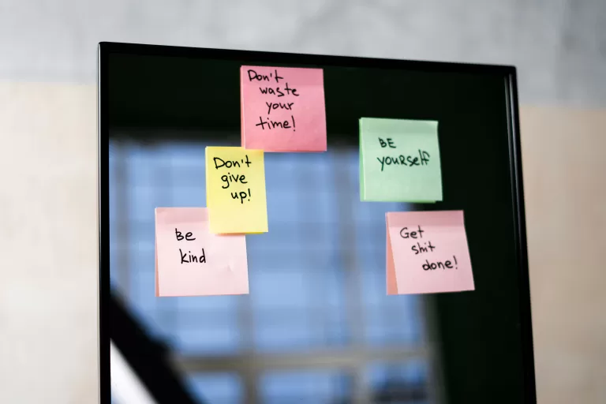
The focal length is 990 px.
What's the physical length of the yellow sticky note near <236, 190>?
74 millimetres
Before I pick it up, is the green sticky note near <399, 161> wider than 180 millimetres?
no
How far is the sticky note near <196, 256> from me, looking through this camera?
846 millimetres
Can I get the width of the yellow sticky note near <236, 190>?
51 millimetres
Looking at the picture, what's the actual width of the sticky note near <196, 256>?
66 millimetres
Can you tell how far the yellow sticky note near <236, 190> is from the camera?
862 millimetres
